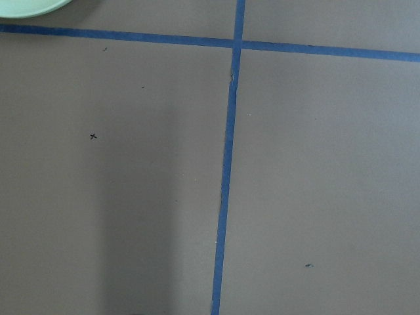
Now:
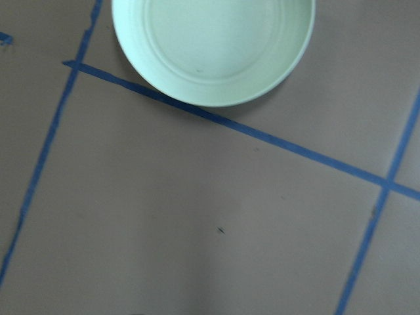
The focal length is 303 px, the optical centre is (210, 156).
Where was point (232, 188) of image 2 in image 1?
[93, 93]
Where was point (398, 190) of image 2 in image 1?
[247, 47]
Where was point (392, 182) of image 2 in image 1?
[241, 40]
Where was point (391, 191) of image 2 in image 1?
[242, 50]
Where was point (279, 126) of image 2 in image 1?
[119, 21]
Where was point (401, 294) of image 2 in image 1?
[283, 145]
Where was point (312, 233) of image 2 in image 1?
[182, 113]
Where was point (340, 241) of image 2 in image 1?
[209, 112]
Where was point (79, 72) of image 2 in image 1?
out of view
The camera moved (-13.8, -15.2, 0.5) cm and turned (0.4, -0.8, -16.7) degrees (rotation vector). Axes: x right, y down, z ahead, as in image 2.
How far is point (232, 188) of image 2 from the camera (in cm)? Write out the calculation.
Same point in image 1: (93, 93)
Lens distortion: small
With the camera's turn undone = (93, 93) rotated by (-0.4, 0.8, 16.7) degrees = (121, 65)
Parallax in y = 65 − 188 = -123 px
Pixels from centre = 65 − 156 = -91 px
Depth = (focal length × move down − pixels from centre × move ahead) / parallax = (303 × (-15.2) − (-91) × 0.5) / (-123) = (-4605.6 − (-45.5)) / (-123) = -4560.1 / (-123) = 37.1 cm
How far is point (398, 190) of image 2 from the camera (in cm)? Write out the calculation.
Same point in image 1: (247, 47)
Lens distortion: small
With the camera's turn undone = (247, 47) rotated by (-0.4, 0.8, 16.7) degrees = (281, 65)
Parallax in y = 65 − 190 = -125 px
Pixels from centre = 65 − 156 = -91 px
Depth = (focal length × move down − pixels from centre × move ahead) / parallax = (303 × (-15.2) − (-91) × 0.5) / (-125) = (-4605.6 − (-45.5)) / (-125) = -4560.1 / (-125) = 36.5 cm
